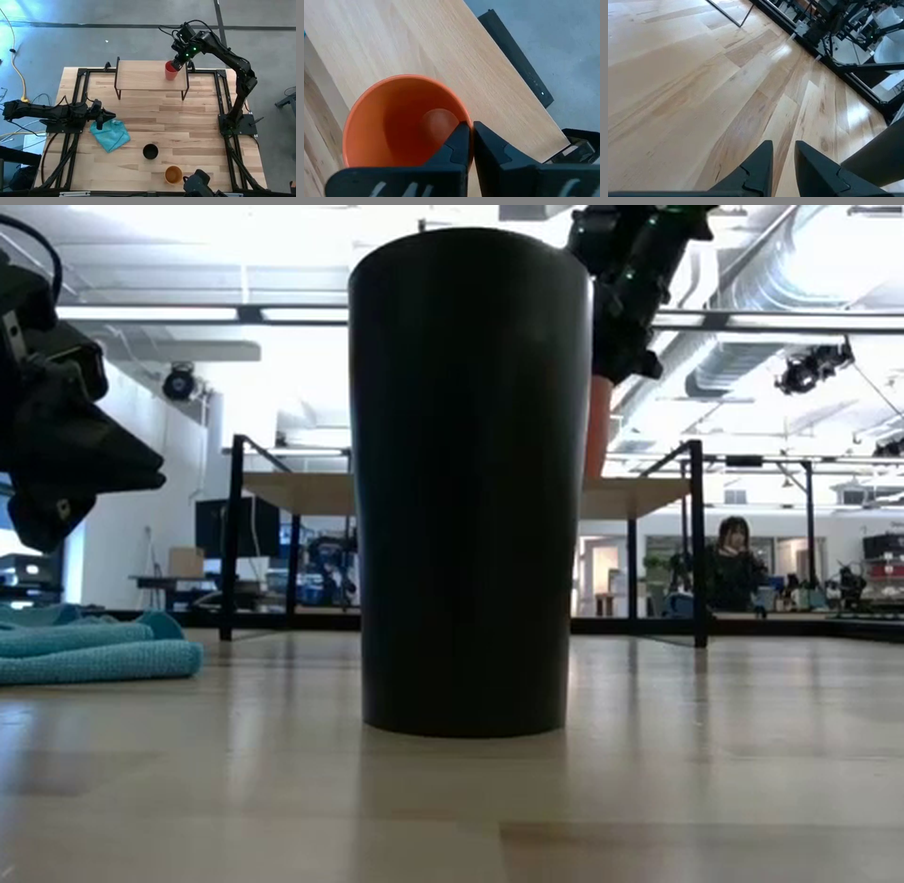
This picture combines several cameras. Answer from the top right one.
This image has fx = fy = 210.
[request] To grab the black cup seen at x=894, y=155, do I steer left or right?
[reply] right
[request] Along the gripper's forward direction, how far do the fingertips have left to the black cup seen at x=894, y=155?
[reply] about 15.1 centimetres
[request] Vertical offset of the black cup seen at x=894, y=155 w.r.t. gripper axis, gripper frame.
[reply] down 9.2 centimetres
